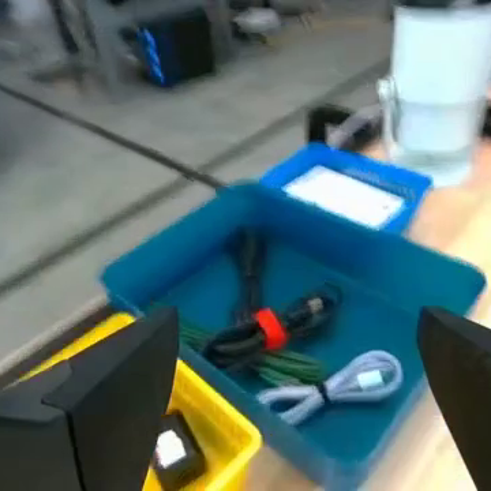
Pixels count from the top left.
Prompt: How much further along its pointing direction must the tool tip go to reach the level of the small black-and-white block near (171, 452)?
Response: 10.9 cm or so.

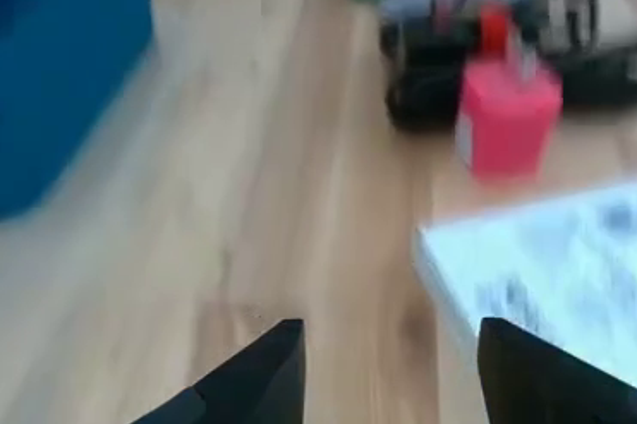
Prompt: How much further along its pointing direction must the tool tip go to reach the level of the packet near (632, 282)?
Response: 7.8 cm or so.

